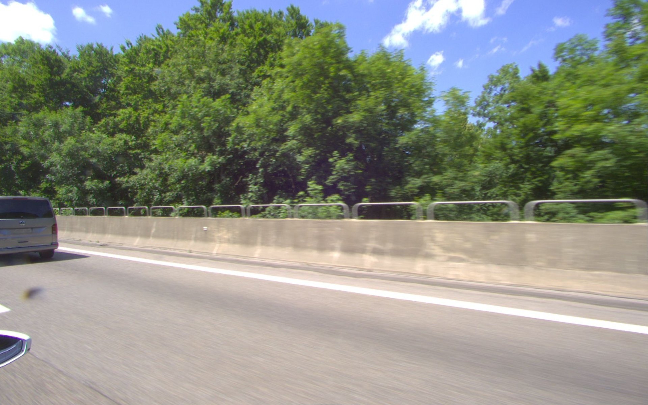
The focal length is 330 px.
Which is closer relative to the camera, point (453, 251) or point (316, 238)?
point (453, 251)

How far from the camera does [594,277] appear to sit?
18.8ft

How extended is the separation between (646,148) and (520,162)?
974 centimetres

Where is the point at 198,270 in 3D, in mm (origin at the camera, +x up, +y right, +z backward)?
(-1488, -3162, -8313)

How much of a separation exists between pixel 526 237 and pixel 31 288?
972cm

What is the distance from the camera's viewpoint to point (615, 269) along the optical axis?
5.62 metres

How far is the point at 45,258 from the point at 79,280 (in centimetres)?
505

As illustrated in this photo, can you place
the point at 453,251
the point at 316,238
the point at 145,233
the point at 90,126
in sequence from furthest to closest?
the point at 90,126, the point at 145,233, the point at 316,238, the point at 453,251

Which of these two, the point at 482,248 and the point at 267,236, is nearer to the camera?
the point at 482,248

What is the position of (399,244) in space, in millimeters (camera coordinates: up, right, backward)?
(-791, 1724, -7634)

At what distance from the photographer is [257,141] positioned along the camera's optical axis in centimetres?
1811

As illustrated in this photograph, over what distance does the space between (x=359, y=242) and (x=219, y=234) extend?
5208 mm

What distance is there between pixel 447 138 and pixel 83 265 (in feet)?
41.8

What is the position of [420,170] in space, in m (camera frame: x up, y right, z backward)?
(1.61, 4.21, -14.60)

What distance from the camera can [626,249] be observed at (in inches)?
219

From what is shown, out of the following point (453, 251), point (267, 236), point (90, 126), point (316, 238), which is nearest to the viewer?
point (453, 251)

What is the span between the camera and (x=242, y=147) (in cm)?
1797

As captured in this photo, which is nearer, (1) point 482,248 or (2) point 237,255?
(1) point 482,248

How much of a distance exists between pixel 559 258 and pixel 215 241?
9409 mm

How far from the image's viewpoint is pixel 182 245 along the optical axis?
12.0 metres

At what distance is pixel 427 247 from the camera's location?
7.28 metres

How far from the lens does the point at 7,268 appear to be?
8.84 meters

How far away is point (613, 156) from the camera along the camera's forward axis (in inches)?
460
